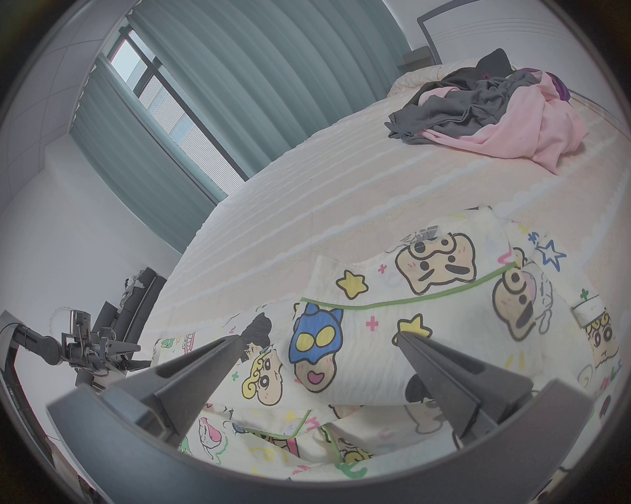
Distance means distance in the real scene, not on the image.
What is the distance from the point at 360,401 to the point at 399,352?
0.114 feet

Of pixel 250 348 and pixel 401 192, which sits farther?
pixel 401 192

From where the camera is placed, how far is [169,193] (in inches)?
57.71

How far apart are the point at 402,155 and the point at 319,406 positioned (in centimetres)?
33.6

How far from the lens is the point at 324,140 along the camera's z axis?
654mm

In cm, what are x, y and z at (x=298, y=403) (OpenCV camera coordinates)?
(-1.1, 9.7, 8.7)

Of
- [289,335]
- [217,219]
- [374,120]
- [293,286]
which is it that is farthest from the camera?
[217,219]

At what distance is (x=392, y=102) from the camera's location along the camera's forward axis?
1.784ft

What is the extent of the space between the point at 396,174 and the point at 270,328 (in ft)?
0.820

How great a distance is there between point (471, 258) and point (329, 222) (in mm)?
172

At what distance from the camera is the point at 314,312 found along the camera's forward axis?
115 millimetres

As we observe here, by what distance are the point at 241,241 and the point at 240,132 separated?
131.7 cm

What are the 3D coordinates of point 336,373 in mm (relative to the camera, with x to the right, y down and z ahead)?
(12, 70, 85)

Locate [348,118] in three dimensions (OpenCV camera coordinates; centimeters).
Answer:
(17.2, -69.5, 74.0)

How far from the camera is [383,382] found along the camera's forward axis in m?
0.072

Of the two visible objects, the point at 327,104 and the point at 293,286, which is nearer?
the point at 293,286

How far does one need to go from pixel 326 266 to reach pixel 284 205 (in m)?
0.269

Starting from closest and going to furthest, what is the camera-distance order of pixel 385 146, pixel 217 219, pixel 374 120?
pixel 385 146
pixel 374 120
pixel 217 219

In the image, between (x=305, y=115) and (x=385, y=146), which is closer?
(x=385, y=146)

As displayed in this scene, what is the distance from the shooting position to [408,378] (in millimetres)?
67

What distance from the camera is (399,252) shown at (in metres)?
0.116

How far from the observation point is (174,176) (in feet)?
4.418

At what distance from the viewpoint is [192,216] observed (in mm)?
1698
